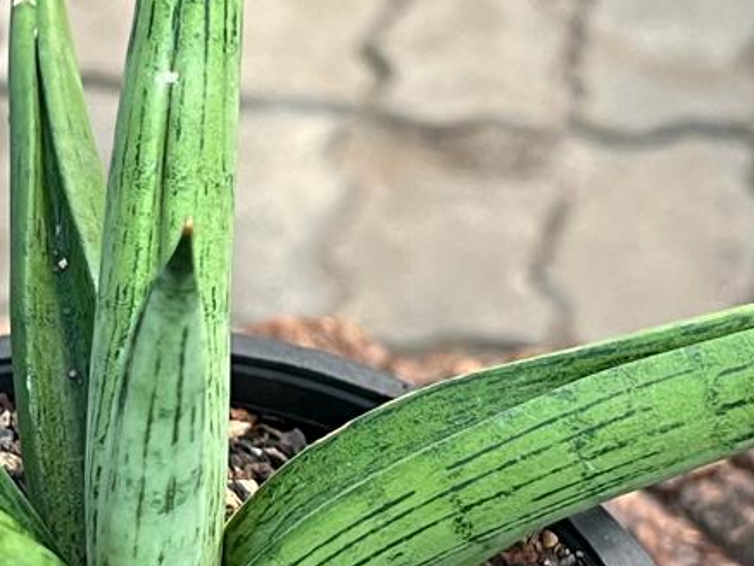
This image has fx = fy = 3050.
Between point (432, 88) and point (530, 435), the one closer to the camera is point (530, 435).
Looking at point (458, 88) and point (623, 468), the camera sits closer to point (623, 468).
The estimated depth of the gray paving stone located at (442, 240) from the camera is 1.7 m.
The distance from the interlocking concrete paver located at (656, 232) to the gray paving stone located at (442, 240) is 0.1 m.
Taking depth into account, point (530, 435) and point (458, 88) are 1.0 m apart.
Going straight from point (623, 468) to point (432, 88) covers 1.0 m.
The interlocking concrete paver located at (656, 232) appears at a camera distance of 1.6 m.
